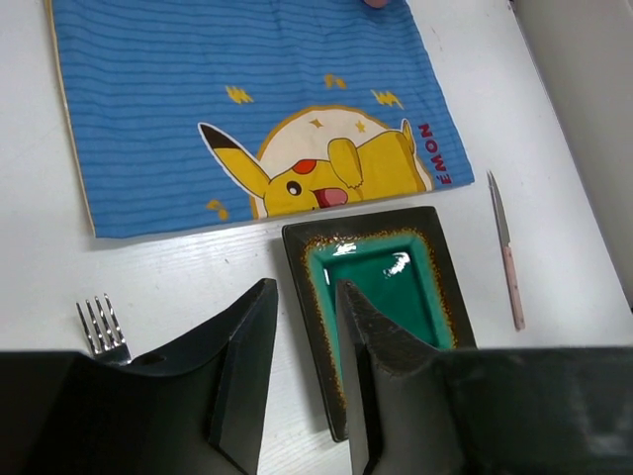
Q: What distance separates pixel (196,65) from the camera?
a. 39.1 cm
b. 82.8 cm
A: a
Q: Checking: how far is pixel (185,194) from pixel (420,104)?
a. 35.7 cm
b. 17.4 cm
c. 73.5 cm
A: a
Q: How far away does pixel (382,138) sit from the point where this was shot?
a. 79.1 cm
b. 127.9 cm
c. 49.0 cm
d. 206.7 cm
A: c
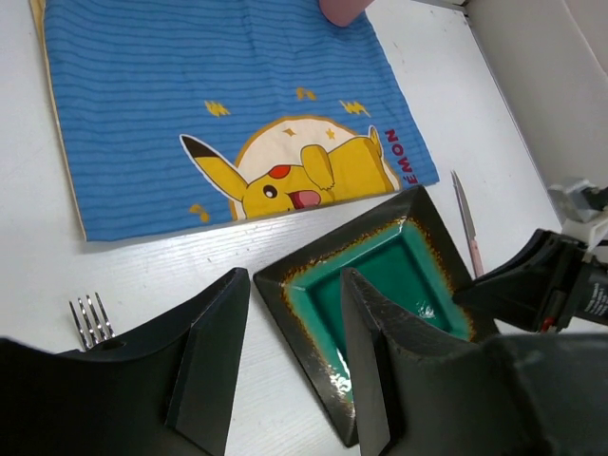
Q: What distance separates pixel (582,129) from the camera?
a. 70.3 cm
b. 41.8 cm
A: a
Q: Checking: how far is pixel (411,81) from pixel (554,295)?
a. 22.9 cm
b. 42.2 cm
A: b
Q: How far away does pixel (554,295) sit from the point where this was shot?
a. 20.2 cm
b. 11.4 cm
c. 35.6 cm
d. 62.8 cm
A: c
